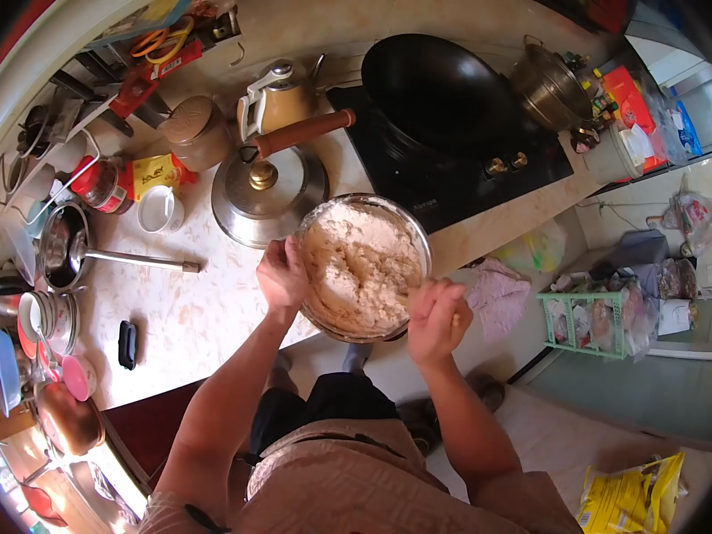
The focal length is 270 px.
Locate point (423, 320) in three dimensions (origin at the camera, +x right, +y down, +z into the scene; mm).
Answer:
(70, 56, 273)

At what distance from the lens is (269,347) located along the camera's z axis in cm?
34.2

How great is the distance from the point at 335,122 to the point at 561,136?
0.72 m

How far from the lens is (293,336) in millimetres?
504

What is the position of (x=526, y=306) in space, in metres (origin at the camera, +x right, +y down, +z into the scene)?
(0.878, 0.206, 1.204)

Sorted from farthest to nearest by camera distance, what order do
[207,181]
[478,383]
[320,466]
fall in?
1. [478,383]
2. [207,181]
3. [320,466]

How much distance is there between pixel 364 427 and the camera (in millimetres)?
430

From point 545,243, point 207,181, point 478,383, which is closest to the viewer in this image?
point 207,181

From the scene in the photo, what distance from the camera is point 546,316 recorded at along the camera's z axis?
1134 mm

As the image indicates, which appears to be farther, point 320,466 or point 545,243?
point 545,243

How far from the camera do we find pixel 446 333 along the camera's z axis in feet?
0.84

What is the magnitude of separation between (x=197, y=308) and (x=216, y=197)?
22.4 centimetres

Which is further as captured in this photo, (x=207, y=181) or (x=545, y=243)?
(x=545, y=243)

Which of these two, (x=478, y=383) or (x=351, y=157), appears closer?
(x=351, y=157)

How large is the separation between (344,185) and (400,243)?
17.6 cm

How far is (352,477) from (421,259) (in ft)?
1.19

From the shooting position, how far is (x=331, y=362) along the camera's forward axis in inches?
51.04

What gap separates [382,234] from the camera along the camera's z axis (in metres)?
0.46

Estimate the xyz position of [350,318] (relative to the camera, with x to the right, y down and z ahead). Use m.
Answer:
(-0.009, 0.087, 0.462)

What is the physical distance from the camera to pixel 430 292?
0.28 m

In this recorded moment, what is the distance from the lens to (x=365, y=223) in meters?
0.44

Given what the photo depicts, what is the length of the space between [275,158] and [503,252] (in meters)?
1.14

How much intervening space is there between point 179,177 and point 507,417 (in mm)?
1263
